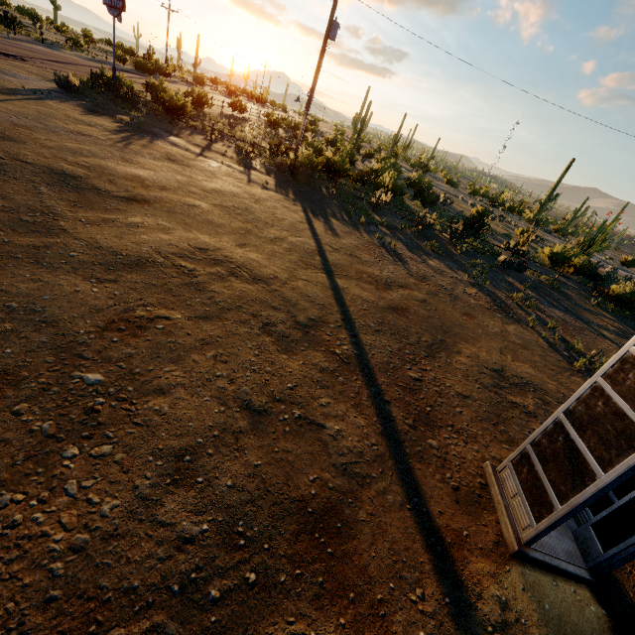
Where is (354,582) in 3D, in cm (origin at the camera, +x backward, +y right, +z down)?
(-291, 34, 243)

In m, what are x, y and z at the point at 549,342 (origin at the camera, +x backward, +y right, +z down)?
(-9.86, 7.19, 0.79)

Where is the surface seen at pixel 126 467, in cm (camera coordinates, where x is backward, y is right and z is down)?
(-304, -183, 144)

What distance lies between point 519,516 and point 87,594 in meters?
4.36

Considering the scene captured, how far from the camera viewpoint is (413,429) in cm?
476

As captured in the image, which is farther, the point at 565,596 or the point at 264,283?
the point at 264,283

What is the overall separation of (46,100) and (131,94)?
597cm

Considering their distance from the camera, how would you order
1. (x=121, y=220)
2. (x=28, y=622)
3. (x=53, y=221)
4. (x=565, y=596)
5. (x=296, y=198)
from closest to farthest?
(x=28, y=622) → (x=565, y=596) → (x=53, y=221) → (x=121, y=220) → (x=296, y=198)

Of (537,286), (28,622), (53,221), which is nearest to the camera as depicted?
(28,622)

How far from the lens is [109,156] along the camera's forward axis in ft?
32.5

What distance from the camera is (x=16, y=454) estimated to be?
2.86 meters

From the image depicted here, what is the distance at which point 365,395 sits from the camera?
5.01m

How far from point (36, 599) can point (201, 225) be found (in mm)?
7479

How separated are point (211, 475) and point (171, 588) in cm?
92

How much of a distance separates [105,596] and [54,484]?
3.48 feet

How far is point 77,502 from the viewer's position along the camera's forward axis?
271 cm

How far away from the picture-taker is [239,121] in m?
29.1

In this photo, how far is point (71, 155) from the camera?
884cm

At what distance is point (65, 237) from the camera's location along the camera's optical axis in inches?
227

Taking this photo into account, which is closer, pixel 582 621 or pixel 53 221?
pixel 582 621

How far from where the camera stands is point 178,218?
26.4 feet

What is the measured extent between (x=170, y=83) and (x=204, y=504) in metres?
51.1

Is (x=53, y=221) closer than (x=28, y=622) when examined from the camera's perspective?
No
